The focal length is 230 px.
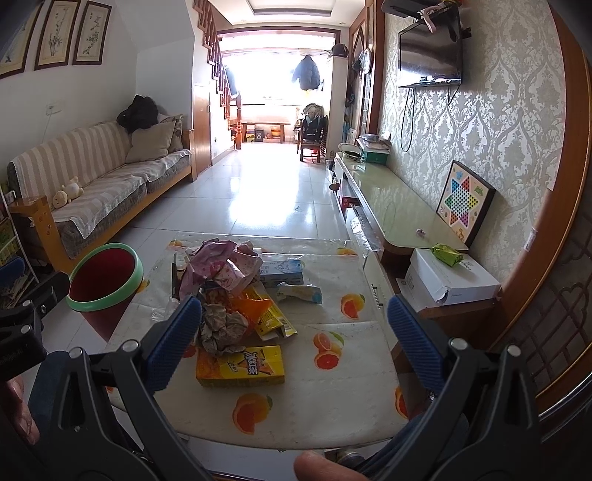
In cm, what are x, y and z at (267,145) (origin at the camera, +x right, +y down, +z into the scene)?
(-54.7, -174.4, 433.0)

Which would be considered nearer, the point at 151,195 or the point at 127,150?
the point at 151,195

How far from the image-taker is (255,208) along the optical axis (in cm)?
182.3

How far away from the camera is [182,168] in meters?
1.971

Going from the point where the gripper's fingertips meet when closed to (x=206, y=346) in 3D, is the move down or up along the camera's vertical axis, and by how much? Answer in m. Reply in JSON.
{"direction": "down", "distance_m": 0.125}

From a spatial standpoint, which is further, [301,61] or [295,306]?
[301,61]

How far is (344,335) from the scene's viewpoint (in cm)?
38.0

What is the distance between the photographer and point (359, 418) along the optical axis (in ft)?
0.786

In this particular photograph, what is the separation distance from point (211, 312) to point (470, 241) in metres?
0.960

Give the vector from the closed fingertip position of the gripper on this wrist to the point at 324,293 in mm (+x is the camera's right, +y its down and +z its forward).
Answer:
(63, 95, 344)

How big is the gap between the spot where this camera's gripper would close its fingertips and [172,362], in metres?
0.078

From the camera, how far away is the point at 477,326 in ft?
1.780

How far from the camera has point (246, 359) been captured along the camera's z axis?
0.292 meters

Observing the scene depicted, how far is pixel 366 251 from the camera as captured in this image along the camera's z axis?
0.949 m

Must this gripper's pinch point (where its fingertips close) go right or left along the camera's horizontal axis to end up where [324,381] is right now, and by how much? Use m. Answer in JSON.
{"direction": "right", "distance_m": 0.046}

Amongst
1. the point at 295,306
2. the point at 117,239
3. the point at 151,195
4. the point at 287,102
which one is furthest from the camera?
the point at 287,102

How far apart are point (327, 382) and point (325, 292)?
20.7 centimetres

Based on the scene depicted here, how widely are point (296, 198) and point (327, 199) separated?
285mm

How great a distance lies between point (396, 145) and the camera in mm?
1550

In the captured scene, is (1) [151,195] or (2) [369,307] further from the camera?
(1) [151,195]

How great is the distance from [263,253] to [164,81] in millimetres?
2518

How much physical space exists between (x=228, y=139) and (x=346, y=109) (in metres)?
1.961

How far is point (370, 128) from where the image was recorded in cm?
196.1

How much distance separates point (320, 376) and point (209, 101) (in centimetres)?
309.4

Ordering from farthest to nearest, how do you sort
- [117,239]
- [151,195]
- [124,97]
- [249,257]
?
1. [124,97]
2. [151,195]
3. [117,239]
4. [249,257]

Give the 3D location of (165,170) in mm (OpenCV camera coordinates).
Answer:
(-1095, -519, 1658)

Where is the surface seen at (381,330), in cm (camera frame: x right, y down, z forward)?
(16.6, 19.0, 38.5)
